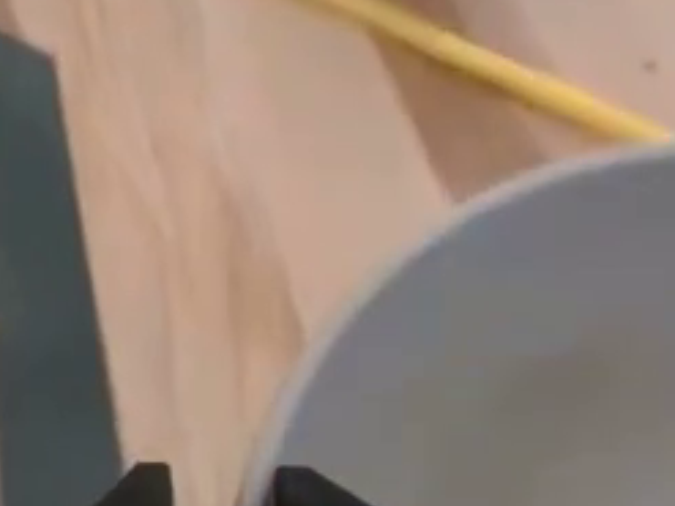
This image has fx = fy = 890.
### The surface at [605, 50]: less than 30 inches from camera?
yes

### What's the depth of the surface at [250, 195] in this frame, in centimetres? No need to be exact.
22 centimetres

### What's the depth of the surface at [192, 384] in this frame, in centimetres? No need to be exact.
19 centimetres

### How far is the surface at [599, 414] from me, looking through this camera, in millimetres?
168 millimetres

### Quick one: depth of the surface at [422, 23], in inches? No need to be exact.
10 inches

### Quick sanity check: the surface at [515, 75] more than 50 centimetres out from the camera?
no

